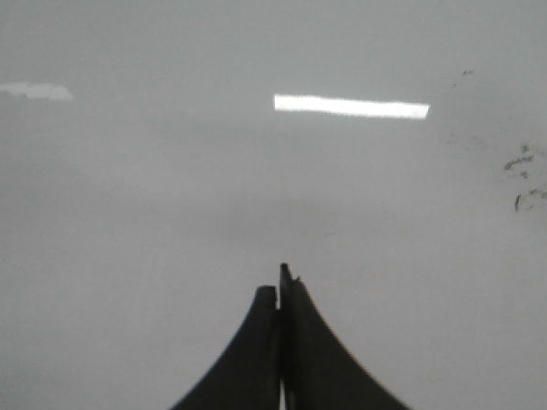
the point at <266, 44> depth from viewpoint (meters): 0.369
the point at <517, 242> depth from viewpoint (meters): 0.391
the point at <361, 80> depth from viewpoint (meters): 0.369
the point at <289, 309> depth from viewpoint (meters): 0.100
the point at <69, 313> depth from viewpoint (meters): 0.438
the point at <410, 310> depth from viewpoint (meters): 0.413
